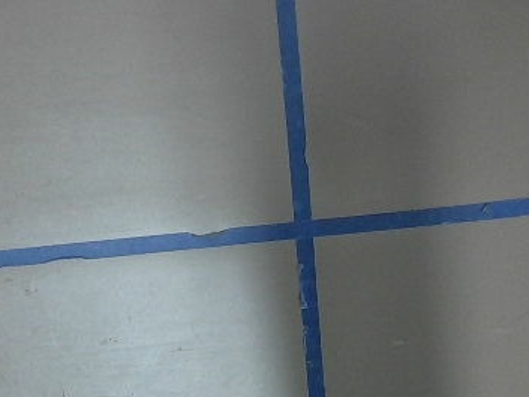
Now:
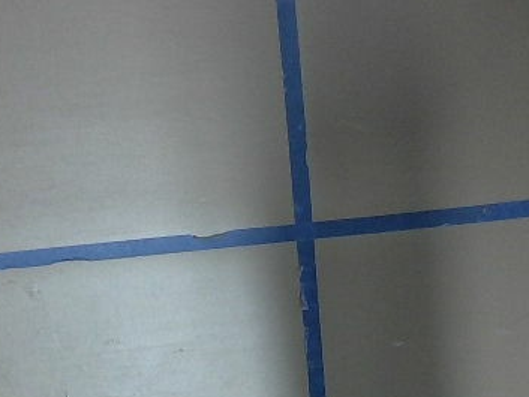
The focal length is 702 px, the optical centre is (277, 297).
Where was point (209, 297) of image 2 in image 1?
[207, 296]
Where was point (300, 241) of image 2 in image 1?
[299, 240]
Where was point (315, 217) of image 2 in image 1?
[314, 215]
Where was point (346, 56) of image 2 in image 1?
[346, 52]
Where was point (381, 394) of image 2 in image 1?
[380, 394]
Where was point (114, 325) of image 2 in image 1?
[112, 324]
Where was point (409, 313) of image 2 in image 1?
[409, 312]
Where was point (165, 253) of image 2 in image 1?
[163, 252]
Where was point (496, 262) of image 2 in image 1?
[496, 261]
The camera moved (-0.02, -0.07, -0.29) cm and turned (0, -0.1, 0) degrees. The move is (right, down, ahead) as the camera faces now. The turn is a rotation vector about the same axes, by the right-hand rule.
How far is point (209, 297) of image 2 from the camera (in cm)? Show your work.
Match in image 1: (207, 296)
Lens distortion: small
Without the rotation = (207, 296) rotated by (0, 0.1, 0) degrees = (208, 296)
Parallax in x = 208 - 209 = -1 px, too small to triangulate
Depth ~ 40.4 cm
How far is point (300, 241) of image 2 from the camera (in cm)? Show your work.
Match in image 1: (299, 240)
Lens distortion: small
Without the rotation = (299, 240) rotated by (0, 0.1, 0) degrees = (300, 240)
Parallax in y = 240 - 241 = -1 px, too small to triangulate
Depth ~ 39.5 cm
